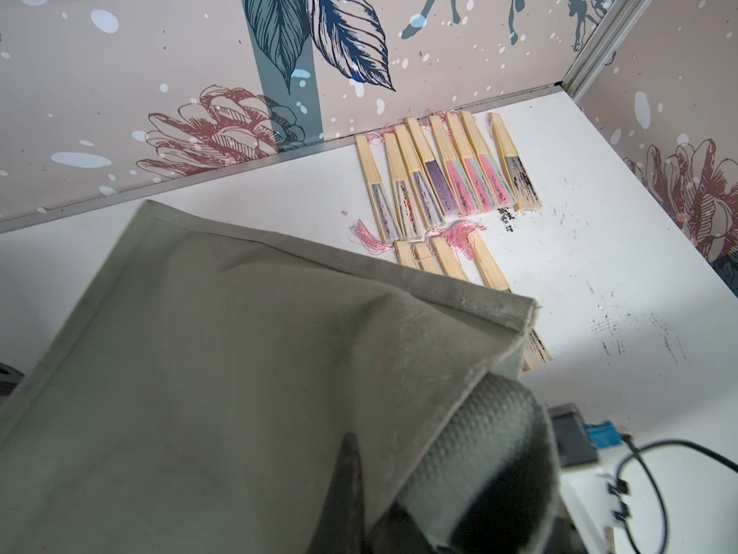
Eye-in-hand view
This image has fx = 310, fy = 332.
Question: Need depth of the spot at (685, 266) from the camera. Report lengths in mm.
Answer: Depth: 517 mm.

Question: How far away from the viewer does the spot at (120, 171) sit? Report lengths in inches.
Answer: I'd say 18.7 in.

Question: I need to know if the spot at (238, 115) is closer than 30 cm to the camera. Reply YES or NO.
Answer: NO.

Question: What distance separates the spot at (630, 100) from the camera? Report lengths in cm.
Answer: About 60.9 cm from the camera.

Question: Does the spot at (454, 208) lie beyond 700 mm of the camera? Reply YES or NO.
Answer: NO.

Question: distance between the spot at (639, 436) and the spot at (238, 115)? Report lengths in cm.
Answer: Around 70.4 cm, point to point.

